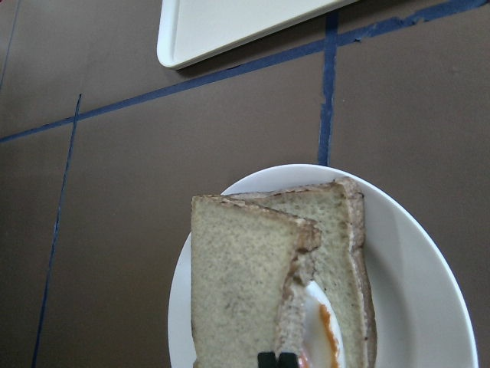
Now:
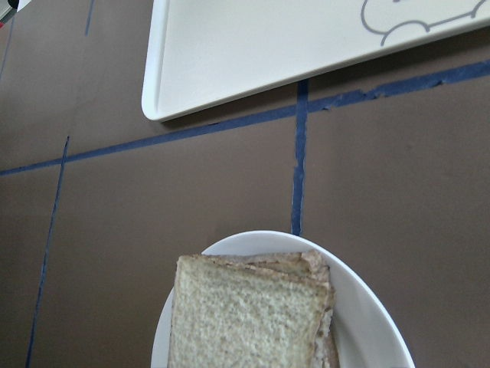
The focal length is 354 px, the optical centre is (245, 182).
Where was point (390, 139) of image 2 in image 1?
[429, 65]
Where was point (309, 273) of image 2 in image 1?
[343, 198]
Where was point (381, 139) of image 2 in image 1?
[420, 66]
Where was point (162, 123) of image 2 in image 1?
[179, 71]
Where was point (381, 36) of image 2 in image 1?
out of view
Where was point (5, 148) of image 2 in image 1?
[16, 111]
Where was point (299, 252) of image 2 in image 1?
[330, 181]
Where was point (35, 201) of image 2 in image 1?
[47, 161]
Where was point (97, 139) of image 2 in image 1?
[110, 93]
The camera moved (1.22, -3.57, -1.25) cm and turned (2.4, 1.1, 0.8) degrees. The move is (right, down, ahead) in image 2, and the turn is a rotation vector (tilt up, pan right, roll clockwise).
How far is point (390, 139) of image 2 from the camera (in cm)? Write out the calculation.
In image 1: (429, 65)
Lens distortion: small
Without the rotation = (429, 65) rotated by (-2.4, -1.1, -0.8) degrees = (417, 80)
Shift in y = 80 - 139 = -59 px
Pixels from centre = 80 - 182 = -102 px
Depth = (focal length * move down - pixels from centre * move ahead) / shift = (354 * (-3.57) - (-102) * (-1.25)) / (-59) = (-1263.78 - 127.5) / (-59) = -1391.28 / (-59) = 23.6 cm
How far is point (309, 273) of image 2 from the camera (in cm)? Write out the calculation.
In image 1: (343, 198)
Lens distortion: small
Without the rotation = (343, 198) rotated by (-2.4, -1.1, -0.8) degrees = (336, 211)
Shift in y = 211 - 273 = -62 px
Pixels from centre = 211 - 182 = 29 px
Depth = (focal length * move down - pixels from centre * move ahead) / shift = (354 * (-3.57) - 29 * (-1.25)) / (-62) = (-1263.78 - (-36.25)) / (-62) = -1227.53 / (-62) = 19.8 cm
